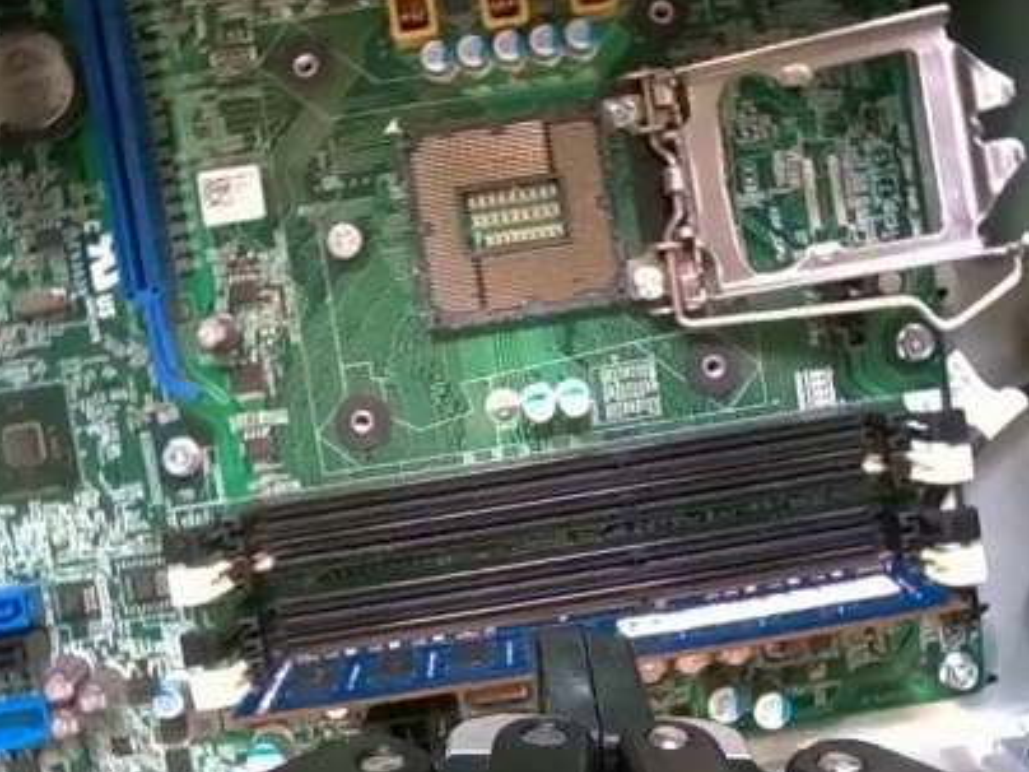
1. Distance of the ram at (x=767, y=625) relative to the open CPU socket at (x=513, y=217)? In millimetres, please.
95 millimetres
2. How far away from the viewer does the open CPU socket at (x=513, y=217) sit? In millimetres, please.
211 millimetres
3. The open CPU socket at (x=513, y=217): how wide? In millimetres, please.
40 millimetres
